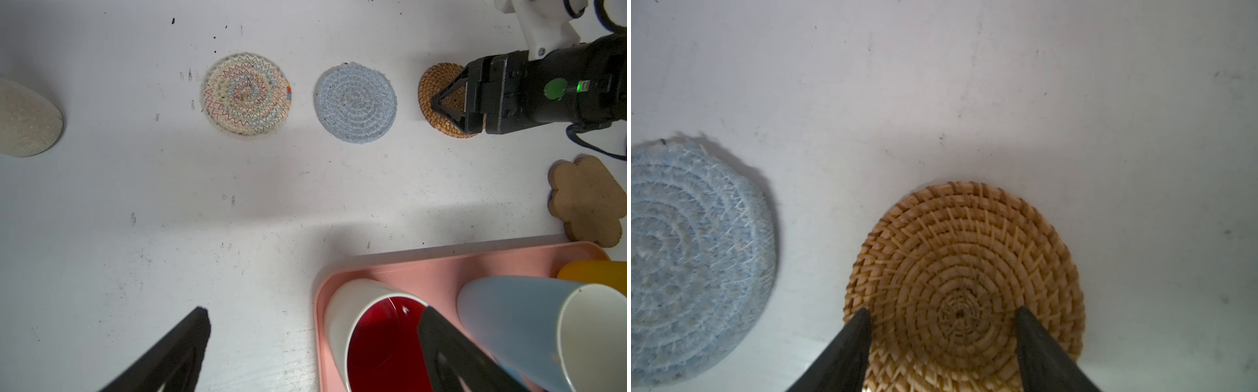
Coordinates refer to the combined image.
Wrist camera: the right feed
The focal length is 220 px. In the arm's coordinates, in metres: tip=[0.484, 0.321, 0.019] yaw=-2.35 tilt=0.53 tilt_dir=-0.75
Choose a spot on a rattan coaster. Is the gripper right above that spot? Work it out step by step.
Rattan coaster: pixel (964, 237)
Spot straight below the gripper: (944, 319)
Offset right in the image: about 0.008 m
Offset up in the image: about 0.033 m
Image right, in the arm's axes = (cos(yaw), sin(yaw)) = (cos(-2.35), sin(-2.35)) = (-0.703, -0.711)
Image up, in the arm's axes = (-sin(yaw), cos(yaw)) = (0.711, -0.703)
Move = offset right * image right + offset up * image up = 0.008 * (-0.703, -0.711) + 0.033 * (0.711, -0.703) = (0.018, -0.029) m
Goal = tip + move = (0.484, 0.321) + (0.018, -0.029) = (0.502, 0.292) m
Distance to move = sqrt(0.018^2 + (-0.029)^2) = 0.034 m
Lined up (within 0.02 m)? 0.034 >= 0.02, so no
